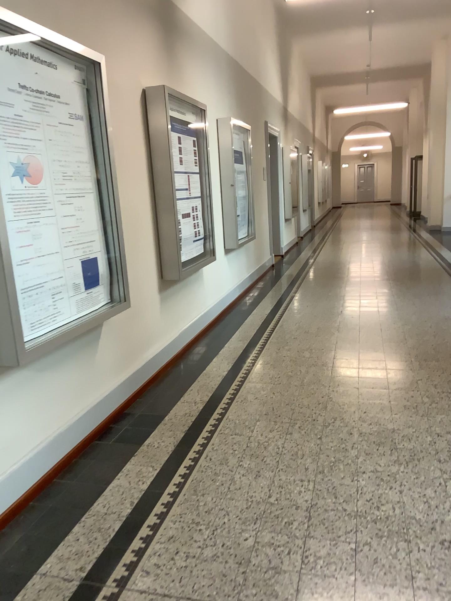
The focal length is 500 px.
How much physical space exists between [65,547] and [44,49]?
2287 mm

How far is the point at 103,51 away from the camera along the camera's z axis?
125 inches

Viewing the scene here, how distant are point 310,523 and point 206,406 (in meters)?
1.32

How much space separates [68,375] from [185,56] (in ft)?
10.7

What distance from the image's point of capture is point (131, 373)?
355 cm

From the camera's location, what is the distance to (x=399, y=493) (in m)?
2.32

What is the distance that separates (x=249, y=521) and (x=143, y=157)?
100 inches

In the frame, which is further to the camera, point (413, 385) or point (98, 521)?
point (413, 385)

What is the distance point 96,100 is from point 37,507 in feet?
7.25

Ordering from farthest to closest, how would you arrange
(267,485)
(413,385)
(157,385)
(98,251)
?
1. (157,385)
2. (413,385)
3. (98,251)
4. (267,485)

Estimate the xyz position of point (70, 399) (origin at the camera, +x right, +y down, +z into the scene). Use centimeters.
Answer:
(-87, 56, 279)

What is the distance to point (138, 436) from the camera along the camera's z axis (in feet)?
9.84

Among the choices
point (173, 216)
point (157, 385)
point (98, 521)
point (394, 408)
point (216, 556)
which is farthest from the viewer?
point (173, 216)

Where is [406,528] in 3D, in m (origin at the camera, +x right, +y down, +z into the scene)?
(0.75, 0.96, 2.09)

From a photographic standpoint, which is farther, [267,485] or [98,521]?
[267,485]

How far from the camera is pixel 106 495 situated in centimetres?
243

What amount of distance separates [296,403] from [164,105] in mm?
2376

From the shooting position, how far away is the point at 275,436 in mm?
2895

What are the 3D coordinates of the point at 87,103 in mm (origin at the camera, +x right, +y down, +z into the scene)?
(-794, -1113, 2852)

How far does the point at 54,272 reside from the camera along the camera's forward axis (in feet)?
8.30

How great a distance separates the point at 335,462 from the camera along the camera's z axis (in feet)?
8.51

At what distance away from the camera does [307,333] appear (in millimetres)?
4852
